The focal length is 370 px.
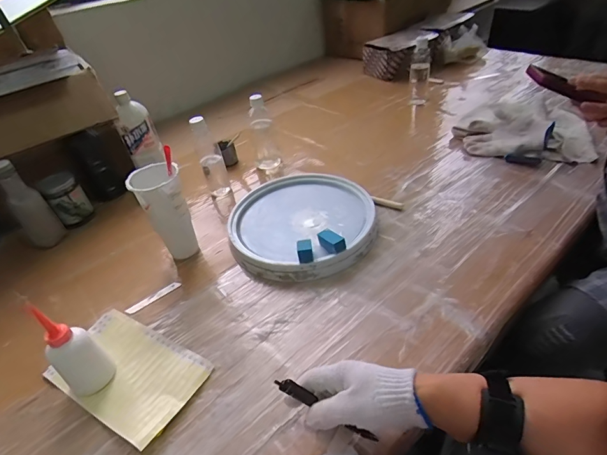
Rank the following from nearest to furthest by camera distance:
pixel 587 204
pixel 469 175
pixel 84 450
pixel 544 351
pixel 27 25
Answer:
pixel 84 450, pixel 544 351, pixel 587 204, pixel 469 175, pixel 27 25

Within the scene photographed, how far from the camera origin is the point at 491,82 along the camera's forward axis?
1525 mm

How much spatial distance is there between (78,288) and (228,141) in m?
0.53

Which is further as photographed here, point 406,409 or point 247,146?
point 247,146

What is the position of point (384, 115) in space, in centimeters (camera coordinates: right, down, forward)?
(29.2, -40.8, 135.3)

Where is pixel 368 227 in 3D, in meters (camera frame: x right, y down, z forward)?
(0.126, -0.001, 0.722)

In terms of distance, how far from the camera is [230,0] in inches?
59.25

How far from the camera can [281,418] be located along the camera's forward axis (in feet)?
1.57

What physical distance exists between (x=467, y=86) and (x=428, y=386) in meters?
1.52

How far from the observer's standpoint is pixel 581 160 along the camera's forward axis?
2.946 feet

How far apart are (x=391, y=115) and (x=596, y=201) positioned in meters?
0.73

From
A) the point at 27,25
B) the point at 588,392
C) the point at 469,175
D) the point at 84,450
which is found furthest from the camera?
the point at 27,25

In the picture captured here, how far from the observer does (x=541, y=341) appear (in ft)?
1.96

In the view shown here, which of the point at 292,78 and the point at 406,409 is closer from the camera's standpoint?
the point at 406,409

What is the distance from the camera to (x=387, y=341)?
0.56 m

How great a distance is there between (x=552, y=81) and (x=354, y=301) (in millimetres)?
462

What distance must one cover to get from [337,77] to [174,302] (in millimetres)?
1555

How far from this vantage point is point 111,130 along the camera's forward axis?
965mm

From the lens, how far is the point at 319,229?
742 millimetres

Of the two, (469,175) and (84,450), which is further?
(469,175)

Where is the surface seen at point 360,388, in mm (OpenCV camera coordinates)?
(59, 166, 385)

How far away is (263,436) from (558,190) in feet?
2.56

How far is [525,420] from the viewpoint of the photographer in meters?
0.35
